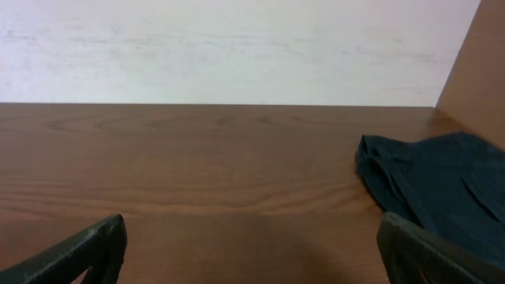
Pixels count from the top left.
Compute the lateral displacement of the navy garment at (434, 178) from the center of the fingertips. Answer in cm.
It comes to 25.4 cm to the right.

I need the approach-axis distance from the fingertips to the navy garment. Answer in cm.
22.9 cm or so.

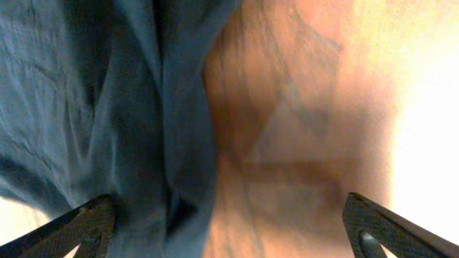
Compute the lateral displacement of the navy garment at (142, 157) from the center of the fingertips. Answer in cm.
It comes to 4.4 cm to the left.

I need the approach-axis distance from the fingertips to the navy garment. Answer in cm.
3.0 cm or so.

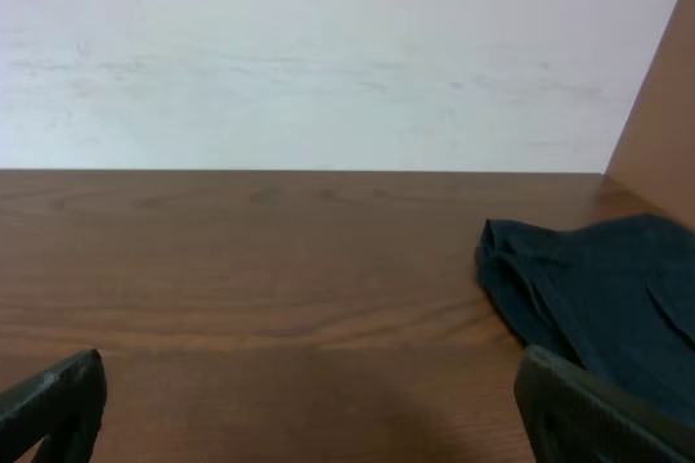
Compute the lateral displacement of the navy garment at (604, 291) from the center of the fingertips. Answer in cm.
It comes to 25.1 cm to the right.

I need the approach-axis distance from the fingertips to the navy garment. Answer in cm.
23.0 cm or so.

